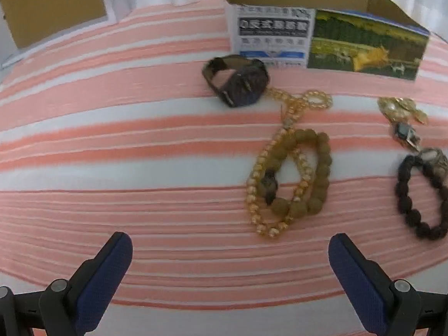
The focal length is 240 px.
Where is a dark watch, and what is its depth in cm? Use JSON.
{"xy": [236, 78], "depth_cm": 19.3}
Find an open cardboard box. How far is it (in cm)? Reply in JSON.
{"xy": [327, 35], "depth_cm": 22.0}
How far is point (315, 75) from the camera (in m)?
0.251
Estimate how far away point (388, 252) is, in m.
0.124
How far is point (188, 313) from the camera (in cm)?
11.1
